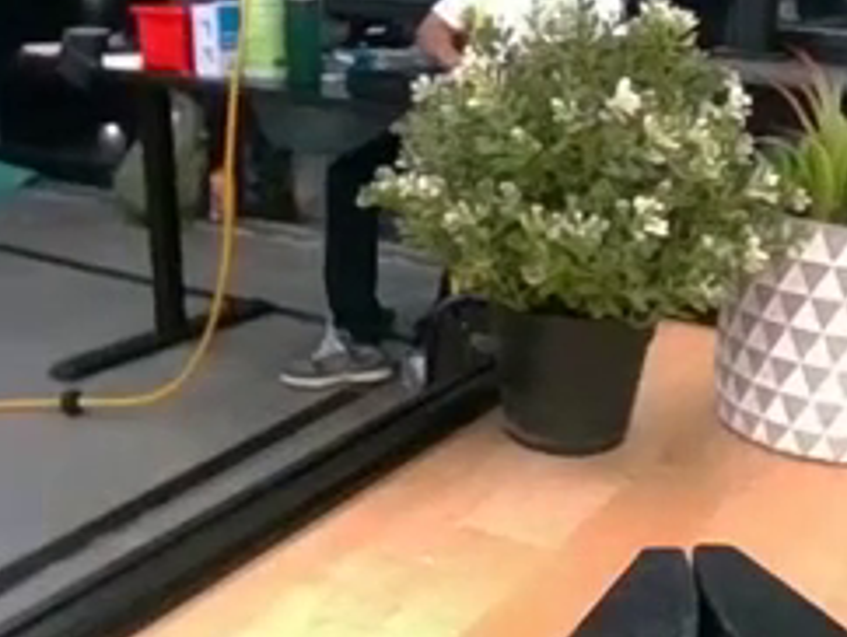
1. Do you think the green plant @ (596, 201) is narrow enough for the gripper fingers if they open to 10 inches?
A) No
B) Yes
B
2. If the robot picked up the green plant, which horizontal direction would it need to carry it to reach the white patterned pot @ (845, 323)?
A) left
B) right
B
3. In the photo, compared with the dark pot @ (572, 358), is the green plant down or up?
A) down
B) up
B
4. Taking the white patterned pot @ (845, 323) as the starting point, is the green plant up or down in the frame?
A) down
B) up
B
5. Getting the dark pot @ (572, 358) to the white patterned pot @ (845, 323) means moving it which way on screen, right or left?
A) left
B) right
B
